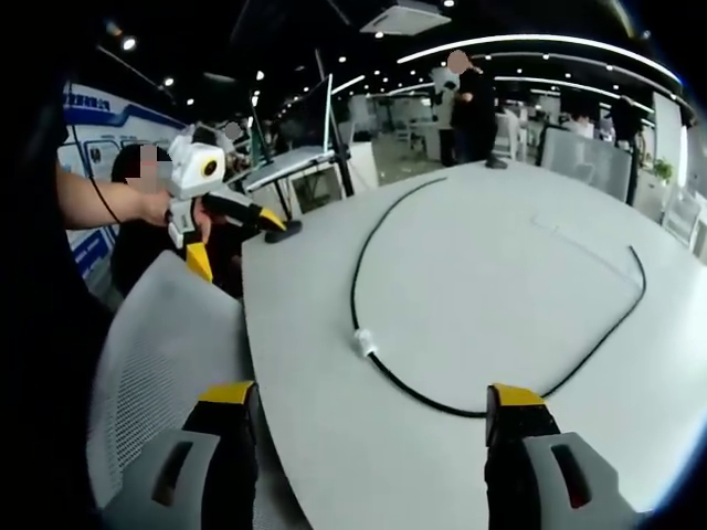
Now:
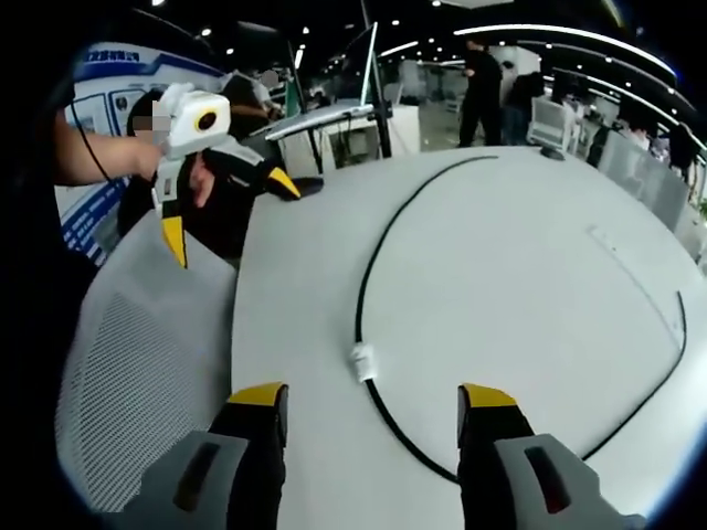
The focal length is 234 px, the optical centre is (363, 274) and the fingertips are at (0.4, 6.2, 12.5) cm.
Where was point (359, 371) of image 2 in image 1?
[362, 349]
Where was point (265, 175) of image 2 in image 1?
[256, 214]
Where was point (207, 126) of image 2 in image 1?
[210, 172]
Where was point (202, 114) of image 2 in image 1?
[207, 162]
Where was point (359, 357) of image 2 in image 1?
[359, 339]
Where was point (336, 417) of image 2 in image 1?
[351, 386]
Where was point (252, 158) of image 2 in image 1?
[244, 201]
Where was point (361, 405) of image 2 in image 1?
[368, 373]
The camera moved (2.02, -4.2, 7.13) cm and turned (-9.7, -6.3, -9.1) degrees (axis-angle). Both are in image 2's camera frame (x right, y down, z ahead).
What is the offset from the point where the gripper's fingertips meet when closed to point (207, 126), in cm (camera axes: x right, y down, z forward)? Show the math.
Match in image 1: (210, 172)
Lens distortion: too large to triangulate
Depth ≈ 16.0 cm
Right of the camera ≈ -15.7 cm
Down from the camera ≈ -14.9 cm
Offset = (right, down, depth) - fingertips = (-15.7, -14.9, 16.0) - (0.4, 6.2, 12.5) = (-16.1, -21.1, 3.5) cm
Is that point where the fingertips would close? no
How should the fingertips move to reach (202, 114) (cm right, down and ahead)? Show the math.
Match in image 1: (207, 162)
Lens distortion: too large to triangulate
Depth ≈ 14.5 cm
Right of the camera ≈ -15.6 cm
Down from the camera ≈ -15.5 cm
Offset = (right, down, depth) - fingertips = (-15.6, -15.5, 14.5) - (0.4, 6.2, 12.5) = (-16.0, -21.7, 2.0) cm
Is that point where the fingertips would close? no
